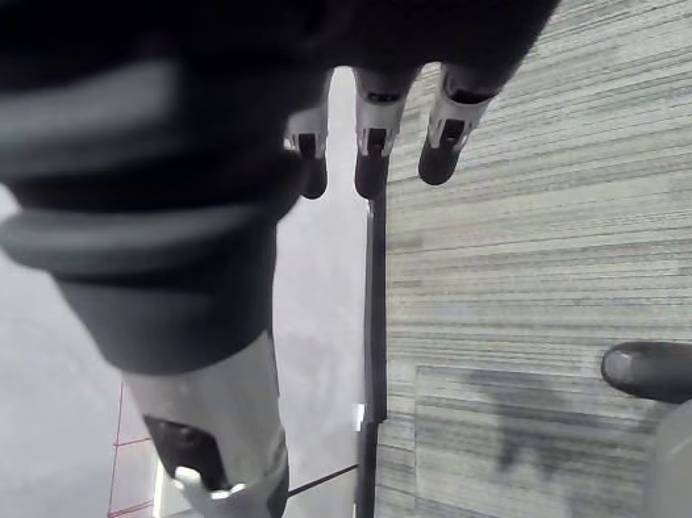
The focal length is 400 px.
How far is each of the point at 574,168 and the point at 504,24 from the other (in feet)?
2.161

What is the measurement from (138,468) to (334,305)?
0.375 m

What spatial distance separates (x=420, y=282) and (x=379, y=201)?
17.8 cm

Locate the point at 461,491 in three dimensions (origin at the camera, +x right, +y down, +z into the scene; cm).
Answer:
(17.6, 35.6, 60.1)

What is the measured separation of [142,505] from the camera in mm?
317

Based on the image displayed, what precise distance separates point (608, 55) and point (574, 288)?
0.355m

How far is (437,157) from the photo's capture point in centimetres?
15.7

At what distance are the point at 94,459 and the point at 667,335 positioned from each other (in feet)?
2.156

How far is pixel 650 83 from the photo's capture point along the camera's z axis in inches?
24.25

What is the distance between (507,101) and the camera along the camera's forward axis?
713 mm

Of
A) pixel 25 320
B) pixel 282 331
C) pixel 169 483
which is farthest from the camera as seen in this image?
pixel 282 331

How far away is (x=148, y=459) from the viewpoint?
1.075ft

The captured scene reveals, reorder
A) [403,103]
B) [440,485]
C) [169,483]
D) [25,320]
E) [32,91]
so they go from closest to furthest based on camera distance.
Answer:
1. [32,91]
2. [403,103]
3. [25,320]
4. [169,483]
5. [440,485]

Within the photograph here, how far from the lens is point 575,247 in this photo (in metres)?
0.610

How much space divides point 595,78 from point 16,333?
791 millimetres

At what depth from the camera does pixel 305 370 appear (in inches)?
21.72

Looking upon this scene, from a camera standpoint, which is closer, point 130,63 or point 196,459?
point 130,63

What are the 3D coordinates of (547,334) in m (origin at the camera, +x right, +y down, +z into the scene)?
(0.290, 0.111, 0.598)

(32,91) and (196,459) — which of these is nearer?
(32,91)

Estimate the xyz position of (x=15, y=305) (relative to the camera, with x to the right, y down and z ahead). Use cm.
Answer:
(-23.5, 3.3, 26.0)

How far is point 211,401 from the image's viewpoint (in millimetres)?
58

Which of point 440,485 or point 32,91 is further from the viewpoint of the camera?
point 440,485

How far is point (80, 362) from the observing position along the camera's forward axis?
0.959 feet
